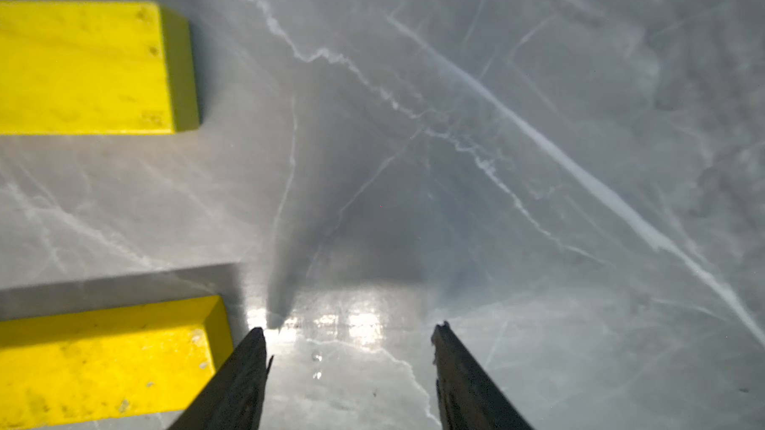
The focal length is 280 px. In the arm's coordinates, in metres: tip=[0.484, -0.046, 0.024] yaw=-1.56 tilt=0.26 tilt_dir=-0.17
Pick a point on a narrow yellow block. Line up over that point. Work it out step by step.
Narrow yellow block: at (63, 369)
Where the gripper would land: (351, 323)
Error right in the picture ≈ -0.092 m
Error up in the picture ≈ -0.005 m
Picture right, in the arm's axes = (cos(yaw), sin(yaw)) = (cos(-1.56), sin(-1.56)) = (0.011, -1.000)
Picture up, in the arm's axes = (-sin(yaw), cos(yaw)) = (1.000, 0.011)
Move = error right * picture right + error up * picture up = -0.092 * (0.011, -1.000) + (-0.005) * (1.000, 0.011) = (-0.006, 0.092) m
Goal = tip + move = (0.484, -0.046) + (-0.006, 0.092) = (0.478, 0.046) m
Distance to move = sqrt((-0.006)^2 + 0.092^2) = 0.092 m
Lined up before moving (within 0.02 m)? 0.092 >= 0.02, so no
